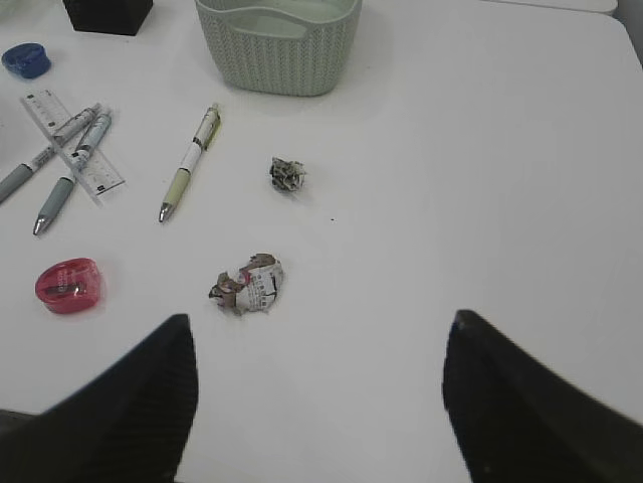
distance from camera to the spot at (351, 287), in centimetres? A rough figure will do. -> 38 centimetres
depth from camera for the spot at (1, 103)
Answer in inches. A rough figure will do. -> 19 inches
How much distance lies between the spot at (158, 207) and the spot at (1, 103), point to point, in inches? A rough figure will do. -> 8 inches
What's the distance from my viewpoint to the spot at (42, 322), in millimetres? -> 352 millimetres
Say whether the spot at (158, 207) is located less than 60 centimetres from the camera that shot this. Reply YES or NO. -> YES
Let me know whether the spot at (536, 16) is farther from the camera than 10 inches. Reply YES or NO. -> YES
